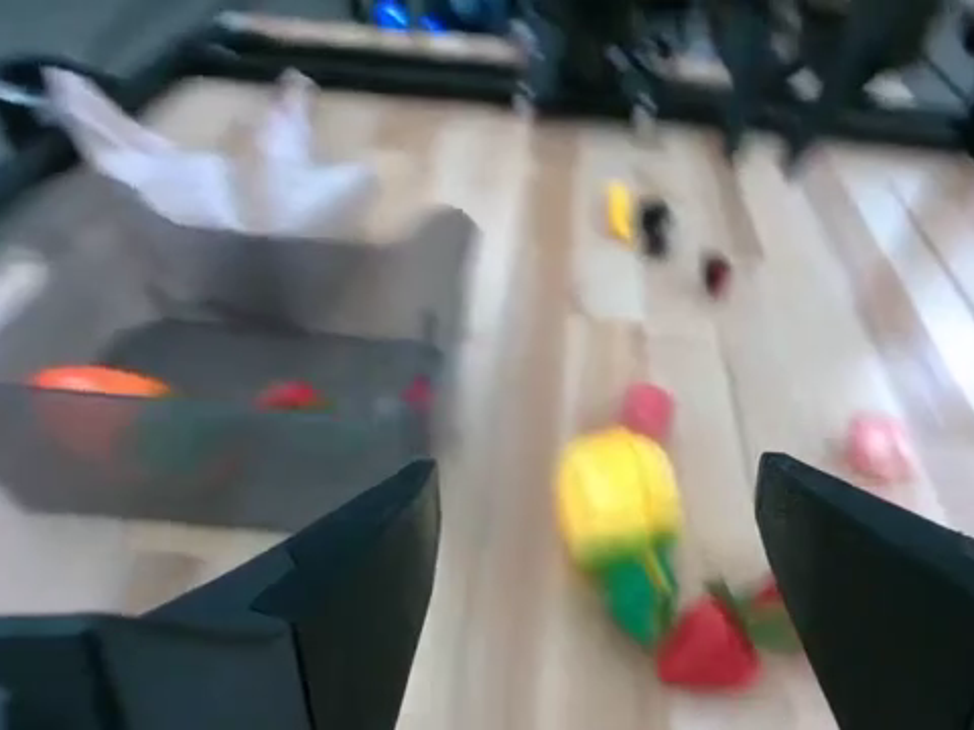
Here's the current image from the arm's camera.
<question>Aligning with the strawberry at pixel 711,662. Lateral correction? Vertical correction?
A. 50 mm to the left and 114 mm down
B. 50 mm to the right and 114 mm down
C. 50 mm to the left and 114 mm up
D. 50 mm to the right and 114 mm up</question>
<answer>B</answer>
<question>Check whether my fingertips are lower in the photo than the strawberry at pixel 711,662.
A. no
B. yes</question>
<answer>A</answer>
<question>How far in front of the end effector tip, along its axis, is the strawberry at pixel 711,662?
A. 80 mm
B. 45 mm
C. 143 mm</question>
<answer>A</answer>
